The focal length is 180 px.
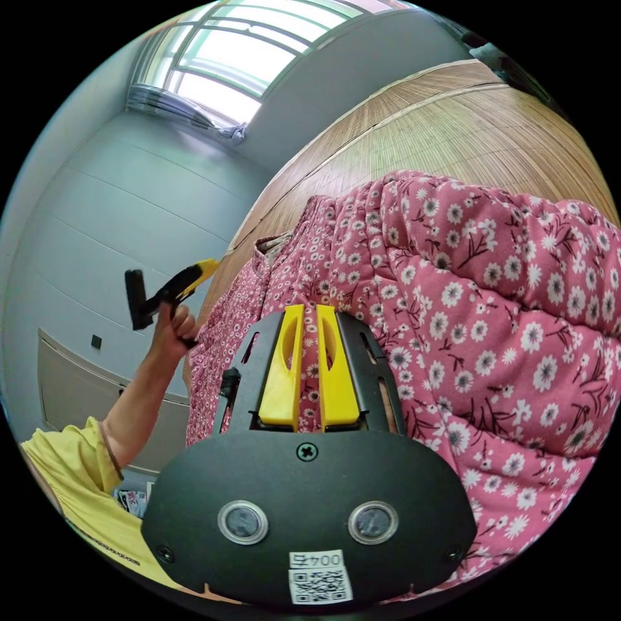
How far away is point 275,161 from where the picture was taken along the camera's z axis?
1.644 metres

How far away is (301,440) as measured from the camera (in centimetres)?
4.8

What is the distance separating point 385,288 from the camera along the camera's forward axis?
0.372 ft

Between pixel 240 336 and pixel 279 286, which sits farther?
pixel 240 336

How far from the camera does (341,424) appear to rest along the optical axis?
6.0 cm

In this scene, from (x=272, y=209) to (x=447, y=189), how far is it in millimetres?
693

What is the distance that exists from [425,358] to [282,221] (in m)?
0.481

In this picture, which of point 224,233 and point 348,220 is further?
point 224,233

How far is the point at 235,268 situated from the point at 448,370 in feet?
2.520

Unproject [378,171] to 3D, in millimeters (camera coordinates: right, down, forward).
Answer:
(100, -217, 211)

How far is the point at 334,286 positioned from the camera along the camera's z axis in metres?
0.146

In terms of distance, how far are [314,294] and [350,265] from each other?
49 millimetres

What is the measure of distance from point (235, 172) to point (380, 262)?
2395 millimetres

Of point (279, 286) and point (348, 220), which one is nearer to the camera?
point (348, 220)

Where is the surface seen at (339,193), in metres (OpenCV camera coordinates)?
(0.047, -0.213, 0.270)

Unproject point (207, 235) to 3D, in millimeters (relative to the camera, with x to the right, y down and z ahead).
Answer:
(-1035, -792, 1511)

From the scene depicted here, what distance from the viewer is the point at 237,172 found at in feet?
5.308

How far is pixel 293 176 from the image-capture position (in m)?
0.650

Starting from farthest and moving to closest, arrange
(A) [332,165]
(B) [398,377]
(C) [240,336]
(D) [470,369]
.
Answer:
(A) [332,165], (C) [240,336], (B) [398,377], (D) [470,369]

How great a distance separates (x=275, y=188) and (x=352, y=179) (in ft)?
2.694

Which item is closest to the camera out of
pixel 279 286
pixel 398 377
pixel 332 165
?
pixel 398 377

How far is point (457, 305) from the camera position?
0.229 ft

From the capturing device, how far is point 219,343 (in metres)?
0.361
